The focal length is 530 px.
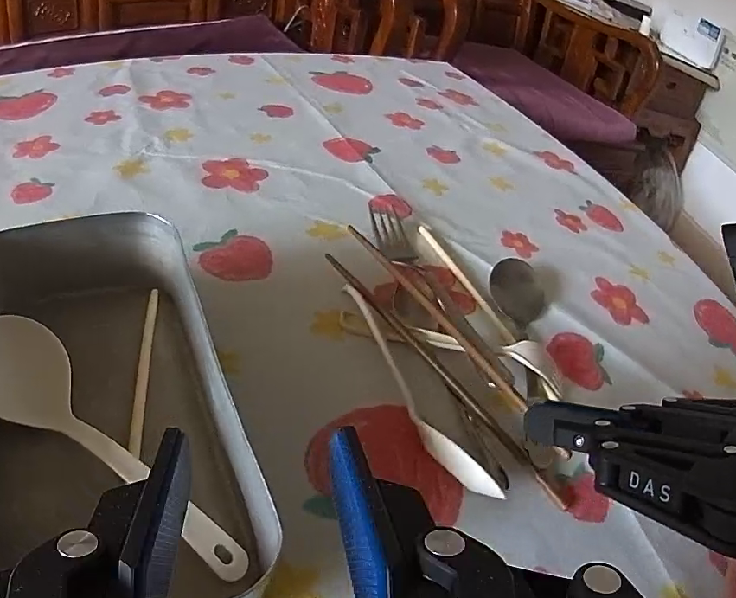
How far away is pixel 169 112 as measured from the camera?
484 mm

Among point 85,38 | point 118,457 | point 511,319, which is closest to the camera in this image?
point 118,457

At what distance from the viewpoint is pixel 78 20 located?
99.2cm

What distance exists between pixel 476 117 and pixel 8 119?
54.4cm

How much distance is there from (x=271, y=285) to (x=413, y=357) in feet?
0.326

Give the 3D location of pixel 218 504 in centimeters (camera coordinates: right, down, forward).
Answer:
(-6.3, 9.1, 21.5)

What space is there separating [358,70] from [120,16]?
2.479 feet

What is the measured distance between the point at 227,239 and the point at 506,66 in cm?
116.2

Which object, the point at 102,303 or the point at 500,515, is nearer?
the point at 500,515

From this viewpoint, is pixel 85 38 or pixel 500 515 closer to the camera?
pixel 500 515

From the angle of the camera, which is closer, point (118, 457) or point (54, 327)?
point (118, 457)

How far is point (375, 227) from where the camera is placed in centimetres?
39.9

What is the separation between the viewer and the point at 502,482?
0.838 ft

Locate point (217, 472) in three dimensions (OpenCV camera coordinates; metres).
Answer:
(-0.067, 0.079, 0.227)

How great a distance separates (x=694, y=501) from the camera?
140 mm

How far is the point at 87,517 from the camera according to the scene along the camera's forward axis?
0.627 ft

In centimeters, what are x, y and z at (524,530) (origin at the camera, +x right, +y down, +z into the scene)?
(8.3, 11.3, 24.3)

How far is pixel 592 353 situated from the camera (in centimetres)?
35.3

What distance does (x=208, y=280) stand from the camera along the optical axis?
31.9 centimetres

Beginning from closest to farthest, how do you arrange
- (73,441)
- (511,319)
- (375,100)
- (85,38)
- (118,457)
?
(118,457)
(73,441)
(511,319)
(375,100)
(85,38)

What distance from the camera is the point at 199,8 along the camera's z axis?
111.8 cm

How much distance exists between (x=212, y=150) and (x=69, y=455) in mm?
308

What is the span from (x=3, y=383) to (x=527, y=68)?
4.707 ft
